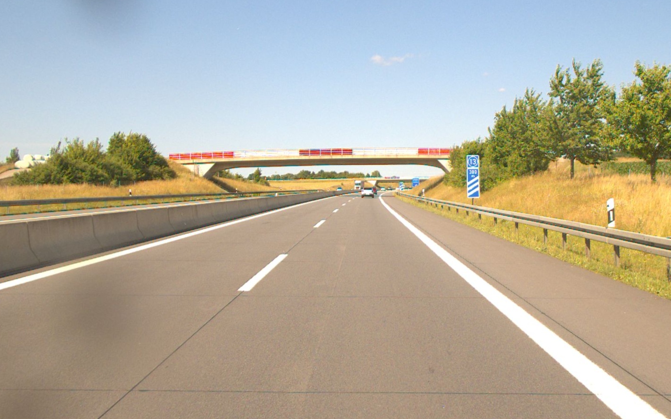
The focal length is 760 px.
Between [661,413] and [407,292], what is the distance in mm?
6012

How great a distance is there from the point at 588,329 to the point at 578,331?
0.30m

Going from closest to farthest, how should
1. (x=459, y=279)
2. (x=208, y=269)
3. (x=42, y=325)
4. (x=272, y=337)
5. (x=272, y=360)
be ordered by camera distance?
(x=272, y=360) → (x=272, y=337) → (x=42, y=325) → (x=459, y=279) → (x=208, y=269)

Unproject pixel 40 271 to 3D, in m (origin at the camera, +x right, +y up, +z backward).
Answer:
(-5.18, -1.04, -13.74)

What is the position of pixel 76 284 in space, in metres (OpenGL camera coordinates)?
(-3.97, -1.09, -11.93)

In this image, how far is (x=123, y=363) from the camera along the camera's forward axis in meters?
6.68

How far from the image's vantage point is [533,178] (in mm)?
54243

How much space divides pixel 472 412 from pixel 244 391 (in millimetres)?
1748

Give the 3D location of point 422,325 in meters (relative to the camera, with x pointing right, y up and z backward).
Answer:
(0.98, -1.23, -8.51)

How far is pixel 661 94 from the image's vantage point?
32.9 meters

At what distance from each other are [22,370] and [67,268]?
27.1ft

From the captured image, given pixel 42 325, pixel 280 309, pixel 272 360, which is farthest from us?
pixel 280 309

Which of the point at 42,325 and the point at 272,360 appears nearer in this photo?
the point at 272,360

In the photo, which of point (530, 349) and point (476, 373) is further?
point (530, 349)

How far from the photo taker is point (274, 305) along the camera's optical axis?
32.6ft

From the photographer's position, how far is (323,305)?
32.3 ft

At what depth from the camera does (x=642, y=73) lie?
34.7 m

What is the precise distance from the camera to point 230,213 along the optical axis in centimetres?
3599

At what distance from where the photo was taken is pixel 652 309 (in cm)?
949

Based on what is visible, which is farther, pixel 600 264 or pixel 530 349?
pixel 600 264

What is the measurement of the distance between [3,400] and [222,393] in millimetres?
1523

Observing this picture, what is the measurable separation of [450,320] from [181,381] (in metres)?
3.76

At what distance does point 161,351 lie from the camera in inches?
280
